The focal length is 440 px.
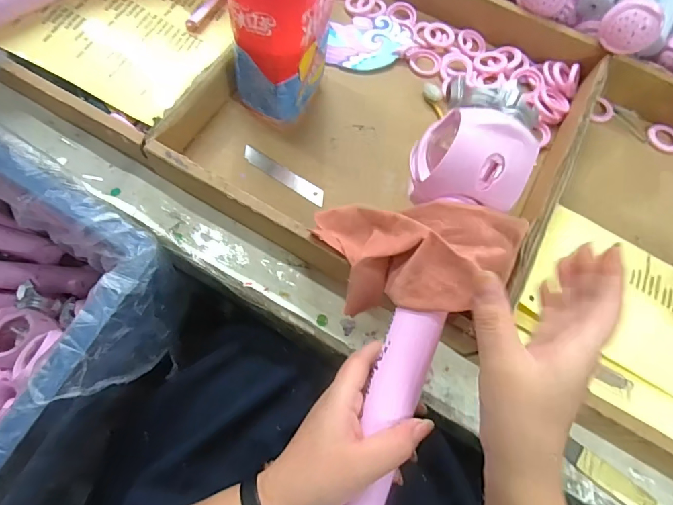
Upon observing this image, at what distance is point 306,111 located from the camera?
1.583 ft

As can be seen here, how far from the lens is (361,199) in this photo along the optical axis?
0.45 m

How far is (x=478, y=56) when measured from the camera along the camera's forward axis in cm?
52.4

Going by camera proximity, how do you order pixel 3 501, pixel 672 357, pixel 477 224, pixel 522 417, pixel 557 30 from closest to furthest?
pixel 522 417 < pixel 477 224 < pixel 3 501 < pixel 672 357 < pixel 557 30

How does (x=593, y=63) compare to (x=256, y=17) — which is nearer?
(x=256, y=17)

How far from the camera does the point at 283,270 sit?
0.41 m

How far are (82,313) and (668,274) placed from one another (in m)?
0.54

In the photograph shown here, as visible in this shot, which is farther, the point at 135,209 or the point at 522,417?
the point at 135,209

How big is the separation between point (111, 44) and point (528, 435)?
487 mm

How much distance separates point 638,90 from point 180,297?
583mm

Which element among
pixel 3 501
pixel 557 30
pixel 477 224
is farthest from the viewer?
pixel 557 30

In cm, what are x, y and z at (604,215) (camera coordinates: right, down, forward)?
(27.9, -3.9, 47.7)

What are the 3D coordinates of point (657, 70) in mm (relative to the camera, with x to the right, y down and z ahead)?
(347, -198, 491)

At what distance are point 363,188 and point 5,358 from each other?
0.47 m

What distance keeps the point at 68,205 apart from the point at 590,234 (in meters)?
0.50

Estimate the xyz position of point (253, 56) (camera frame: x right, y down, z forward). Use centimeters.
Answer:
(-7.5, -17.7, 38.8)

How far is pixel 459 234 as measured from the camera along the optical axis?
0.32 metres

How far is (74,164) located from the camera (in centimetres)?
41.9

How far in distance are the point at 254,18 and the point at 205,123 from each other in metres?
0.14

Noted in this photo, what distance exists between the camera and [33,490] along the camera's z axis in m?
0.42

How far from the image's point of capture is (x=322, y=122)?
47.9 cm

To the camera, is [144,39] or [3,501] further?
[144,39]

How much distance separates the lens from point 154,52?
44.2cm
